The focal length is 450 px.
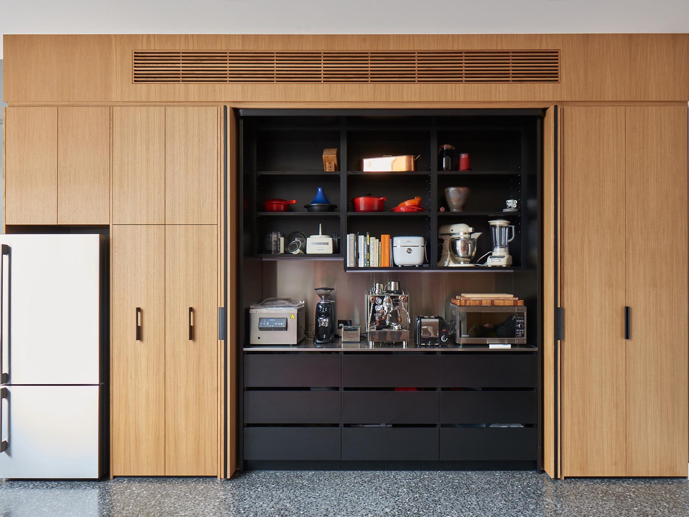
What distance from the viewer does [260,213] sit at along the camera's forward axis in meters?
3.08

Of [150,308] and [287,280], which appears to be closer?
[150,308]

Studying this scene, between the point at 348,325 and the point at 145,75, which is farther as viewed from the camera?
the point at 348,325

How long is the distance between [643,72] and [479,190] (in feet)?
3.89

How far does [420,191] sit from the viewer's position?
11.0 feet

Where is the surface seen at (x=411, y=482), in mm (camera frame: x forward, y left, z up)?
(2748, -405, -1365)

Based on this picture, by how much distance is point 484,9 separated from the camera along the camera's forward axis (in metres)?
2.52

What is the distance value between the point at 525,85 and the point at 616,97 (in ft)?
1.78

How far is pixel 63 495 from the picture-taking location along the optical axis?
2576 millimetres

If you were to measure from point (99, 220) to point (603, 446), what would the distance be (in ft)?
11.0

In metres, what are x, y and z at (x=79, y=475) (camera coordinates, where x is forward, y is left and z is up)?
(2.71, 1.59, -1.30)

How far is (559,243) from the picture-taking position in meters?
2.74

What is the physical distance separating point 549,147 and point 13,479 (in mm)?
3872

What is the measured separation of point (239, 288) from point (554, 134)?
2174 mm

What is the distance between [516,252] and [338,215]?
1.25 metres

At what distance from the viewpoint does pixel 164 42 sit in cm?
274

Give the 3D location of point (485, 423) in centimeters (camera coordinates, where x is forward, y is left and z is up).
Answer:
(287, -90, -104)

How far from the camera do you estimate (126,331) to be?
9.00 ft

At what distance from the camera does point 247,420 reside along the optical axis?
2.86 m

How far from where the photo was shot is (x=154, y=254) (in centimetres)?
275

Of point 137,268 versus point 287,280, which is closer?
point 137,268
